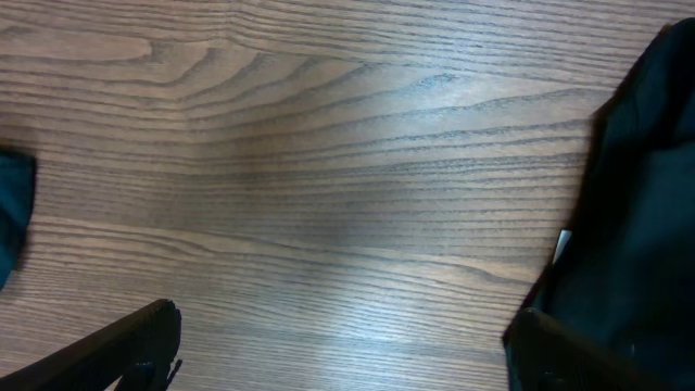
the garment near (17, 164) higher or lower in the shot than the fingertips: Higher.
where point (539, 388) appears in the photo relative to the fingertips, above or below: Below.
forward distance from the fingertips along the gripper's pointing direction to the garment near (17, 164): 13.7 cm.
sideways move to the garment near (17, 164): Left 21.0 cm.
